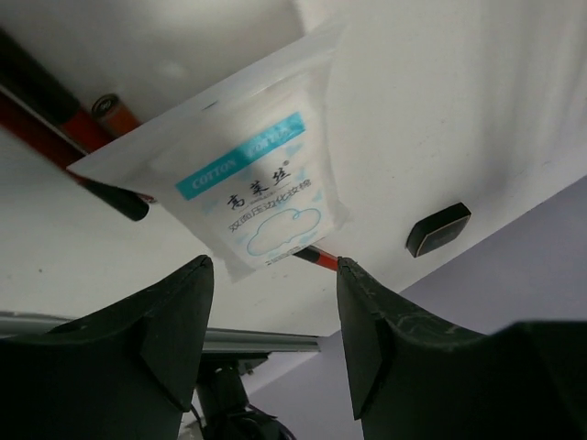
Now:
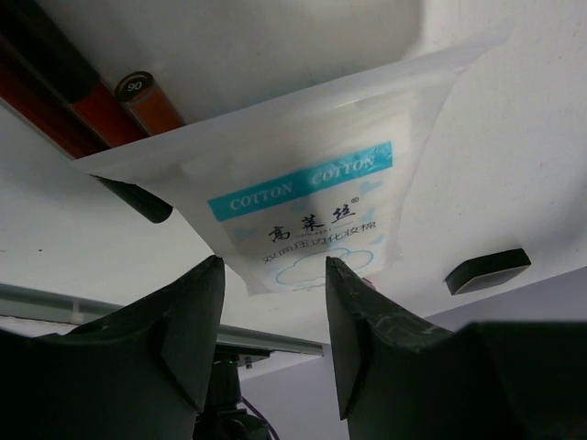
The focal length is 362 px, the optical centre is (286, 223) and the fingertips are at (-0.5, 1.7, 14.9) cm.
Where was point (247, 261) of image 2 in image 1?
[217, 233]
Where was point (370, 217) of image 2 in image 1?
[303, 176]
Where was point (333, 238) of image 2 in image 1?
[280, 199]
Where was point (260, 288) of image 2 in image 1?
[237, 261]
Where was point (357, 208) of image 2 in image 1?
[290, 169]
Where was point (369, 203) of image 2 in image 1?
[298, 163]
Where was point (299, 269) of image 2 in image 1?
[263, 236]
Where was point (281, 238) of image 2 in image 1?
[238, 205]
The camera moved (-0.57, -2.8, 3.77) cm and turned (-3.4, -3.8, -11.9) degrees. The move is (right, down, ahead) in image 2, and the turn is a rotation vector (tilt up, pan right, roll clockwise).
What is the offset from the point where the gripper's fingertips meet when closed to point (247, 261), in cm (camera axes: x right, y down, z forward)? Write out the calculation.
Same point in image 1: (217, 233)
Lens distortion: small
Without the rotation = (217, 233) rotated by (3.4, 3.8, 11.9) degrees = (243, 200)
Parallax in y = 200 - 261 = -61 px
Pixels from centre = 200 - 223 = -23 px
Depth = (focal length * move down - pixels from centre * move ahead) / parallax = (362 * (-2.8) - (-23) * 3.77) / (-61) = (-1013.6 - (-86.71)) / (-61) = -926.89 / (-61) = 15.2 cm
Right of the camera = (x - centre x) * depth / focal length = (247 - 286) * 15.2 / 362 = -1.6 cm
Down from the camera = (y - centre y) * depth / focal length = (261 - 223) * 15.2 / 362 = 1.6 cm
From the fingertips = (right, down, depth) - fingertips = (-1.6, 1.6, 15.2) - (-0.5, 1.7, 14.9) = (-1.1, -0.1, 0.3) cm
Between the fingers? yes
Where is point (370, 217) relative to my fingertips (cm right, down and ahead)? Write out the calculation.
Same point in image 1: (303, 176)
Lens distortion: small
Without the rotation = (303, 176) rotated by (3.4, 3.8, 11.9) degrees = (339, 161)
Parallax in y = 161 - 217 = -56 px
Pixels from centre = 161 - 223 = -62 px
Depth = (focal length * move down - pixels from centre * move ahead) / parallax = (362 * (-2.8) - (-62) * 3.77) / (-56) = (-1013.6 - (-233.74)) / (-56) = -779.86 / (-56) = 13.9 cm
Right of the camera = (x - centre x) * depth / focal length = (370 - 286) * 13.9 / 362 = 3.2 cm
Down from the camera = (y - centre y) * depth / focal length = (217 - 223) * 13.9 / 362 = -0.2 cm
From the fingertips = (right, down, depth) - fingertips = (3.2, -0.2, 13.9) - (-0.5, 1.7, 14.9) = (3.7, -1.9, -1.0) cm
Between the fingers? no
